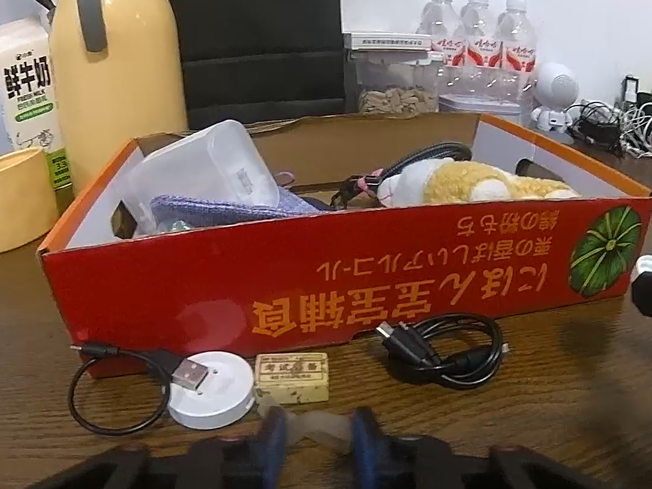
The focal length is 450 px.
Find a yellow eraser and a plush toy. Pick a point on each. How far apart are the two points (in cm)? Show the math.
Yellow eraser: pixel (292, 378), depth ≈ 18.3 cm
Plush toy: pixel (473, 182), depth ≈ 21.5 cm
Gap across the image ≈ 13.0 cm
Depth gap = 21.5 - 18.3 = 3.2 cm
Distance = √(gap across the image² + depth gap²) = √(13.0² + 3.2²) = 13.4 cm
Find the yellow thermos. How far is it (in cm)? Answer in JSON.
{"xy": [116, 45], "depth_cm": 32.8}
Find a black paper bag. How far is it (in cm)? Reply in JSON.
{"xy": [257, 9], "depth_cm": 44.7}
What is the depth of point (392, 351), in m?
0.19
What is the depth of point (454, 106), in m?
0.53
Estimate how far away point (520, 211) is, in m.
0.19
